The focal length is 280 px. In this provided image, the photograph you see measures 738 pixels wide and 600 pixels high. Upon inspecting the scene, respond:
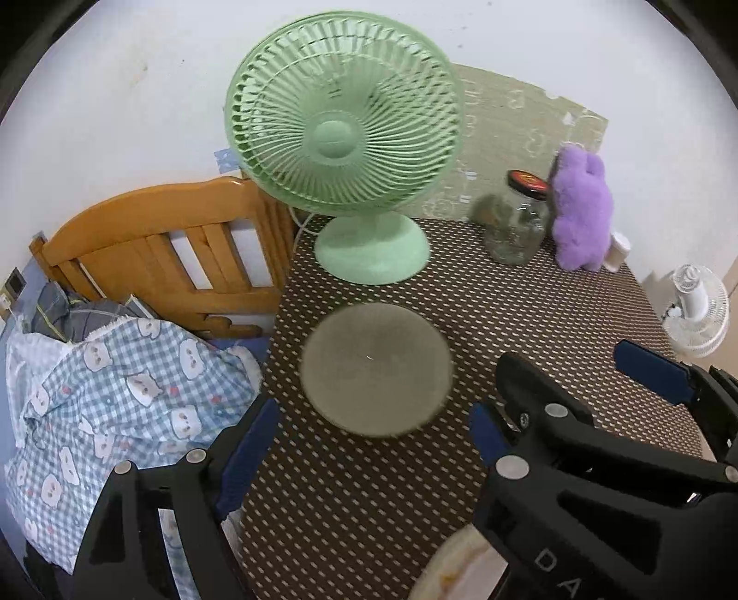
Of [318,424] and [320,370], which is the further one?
[318,424]

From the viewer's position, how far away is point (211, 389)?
1.759 ft

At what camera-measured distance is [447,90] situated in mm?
160

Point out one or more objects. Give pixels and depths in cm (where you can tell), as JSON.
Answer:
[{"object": "purple plush toy", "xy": [581, 213], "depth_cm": 34.6}, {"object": "glass jar", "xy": [519, 222]}, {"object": "green desk fan", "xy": [343, 139], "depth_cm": 18.5}, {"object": "brown dotted table", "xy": [554, 323], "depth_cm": 34.1}, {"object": "beige bowl", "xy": [376, 367], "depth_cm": 23.8}]

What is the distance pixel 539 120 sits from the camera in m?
0.311

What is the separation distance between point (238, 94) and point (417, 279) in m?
0.313

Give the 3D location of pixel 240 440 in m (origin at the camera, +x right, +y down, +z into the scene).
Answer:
(-0.043, 0.039, 0.080)

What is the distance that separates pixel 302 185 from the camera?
0.231 metres

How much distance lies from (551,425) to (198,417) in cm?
58.7

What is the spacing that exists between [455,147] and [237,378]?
0.552 metres

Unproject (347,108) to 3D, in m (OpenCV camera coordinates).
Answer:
(-0.018, -0.157, 0.166)

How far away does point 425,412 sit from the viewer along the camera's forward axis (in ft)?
0.668

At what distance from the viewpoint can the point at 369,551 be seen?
18.8 centimetres

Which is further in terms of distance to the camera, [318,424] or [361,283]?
[361,283]

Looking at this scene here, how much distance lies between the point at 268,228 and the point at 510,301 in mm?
408

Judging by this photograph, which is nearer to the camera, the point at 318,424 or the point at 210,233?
the point at 318,424

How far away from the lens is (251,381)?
20.86 inches

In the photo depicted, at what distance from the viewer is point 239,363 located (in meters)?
0.563
